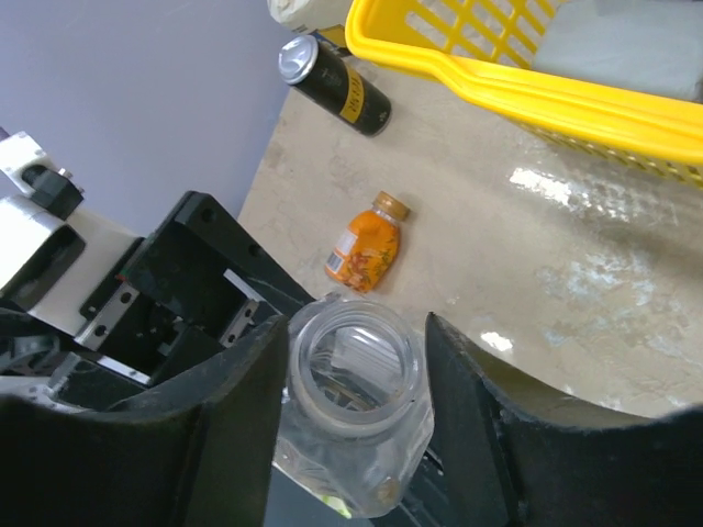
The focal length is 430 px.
In the actual world, the spot at pixel (466, 121) is how far from the spot at pixel (333, 446)? Roughly is fine. Don't use digits.
Answer: forty-one centimetres
Please compute the straight-line distance between the spot at pixel (226, 85) and the spot at pixel (314, 171). Roughly is fine. Don't use digits.
Answer: twenty centimetres
How far is the spot at pixel (481, 121) from where the picture was taken? Roughly is fine. Don't use digits.
Answer: forty-seven centimetres
Does the camera see the spot at pixel (466, 121) at a greater distance than the spot at pixel (226, 85)?
Answer: no
What is the depth value of the spot at pixel (321, 187)? Roughly is fine. Don't use digits.
Answer: sixty-three centimetres
